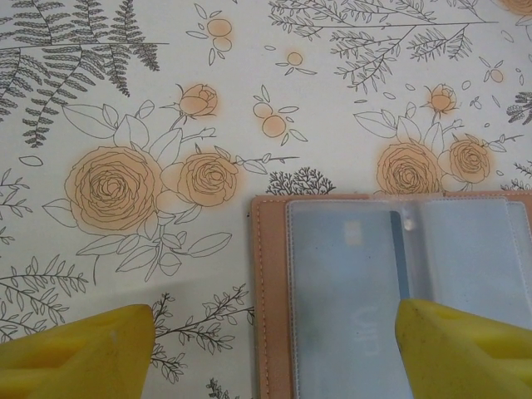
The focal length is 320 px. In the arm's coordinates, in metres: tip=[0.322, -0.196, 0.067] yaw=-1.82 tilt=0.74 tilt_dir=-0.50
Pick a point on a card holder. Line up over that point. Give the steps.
Card holder: pixel (362, 255)
Going straight down, the gripper lands at: (248, 308)
Gap right in the image: about 0.051 m
Gap up in the image: about 0.022 m
Image right, in the arm's axes = (cos(yaw), sin(yaw)) = (cos(-1.82), sin(-1.82)) = (-0.247, -0.969)
Image up, in the arm's axes = (-sin(yaw), cos(yaw)) = (0.969, -0.247)
Move = gap right * image right + gap up * image up = 0.051 * (-0.247, -0.969) + 0.022 * (0.969, -0.247) = (0.009, -0.055) m
New position = tip + move = (0.322, -0.196) + (0.009, -0.055) = (0.331, -0.251) m
Length of the move = sqrt(0.009^2 + (-0.055)^2) = 0.056 m
Already lined up (within 0.02 m)? 0.056 >= 0.02, so no
